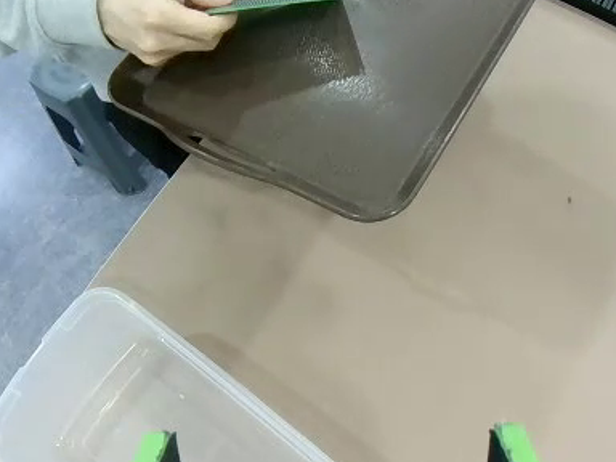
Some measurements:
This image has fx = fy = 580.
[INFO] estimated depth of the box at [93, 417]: 56.1 cm
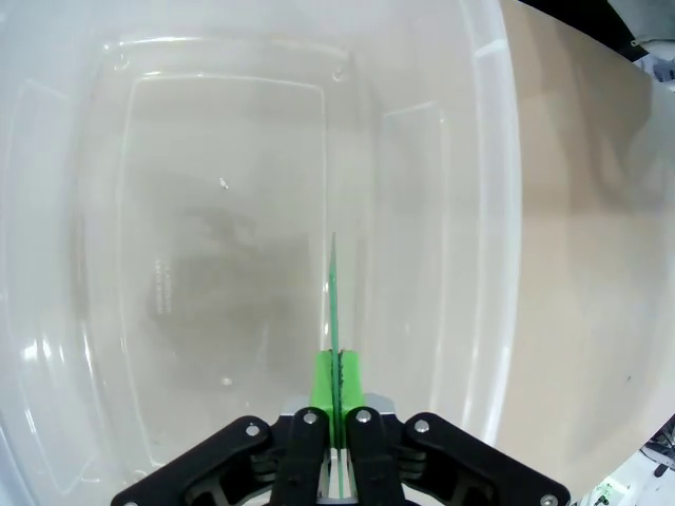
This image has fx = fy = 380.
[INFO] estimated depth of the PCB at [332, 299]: 21.7 cm
